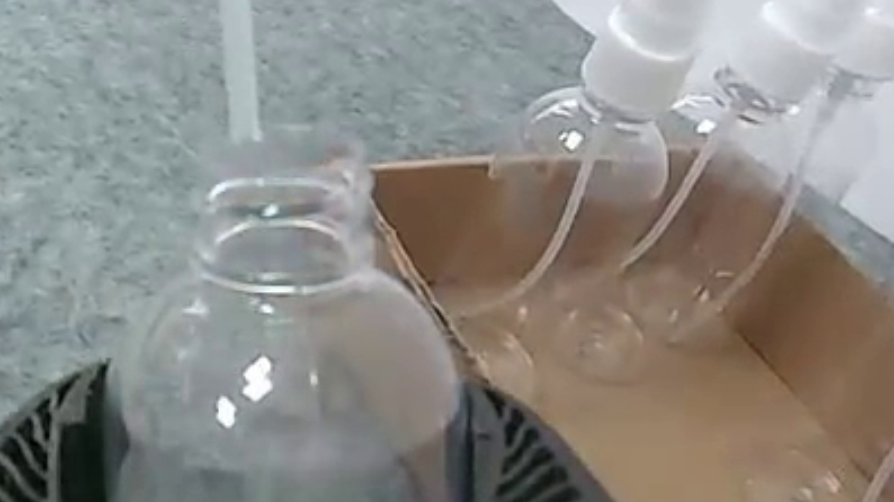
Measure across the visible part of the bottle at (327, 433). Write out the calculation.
True size ≈ 4.1 cm
Endpoints: (111, 433), (453, 433)
Size in pixels = 453 - 111 = 342 px
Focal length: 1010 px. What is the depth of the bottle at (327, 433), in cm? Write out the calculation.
Depth = focal length * true size / size in pixels = 1010 * 4.1 / 342 = 12.1 cm
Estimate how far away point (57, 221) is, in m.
0.326
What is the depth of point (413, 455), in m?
0.120
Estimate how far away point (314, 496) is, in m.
0.116
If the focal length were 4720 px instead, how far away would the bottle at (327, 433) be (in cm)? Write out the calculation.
Depth = focal length * true size / size in pixels = 4720 * 4.1 / 342 = 56.6 cm
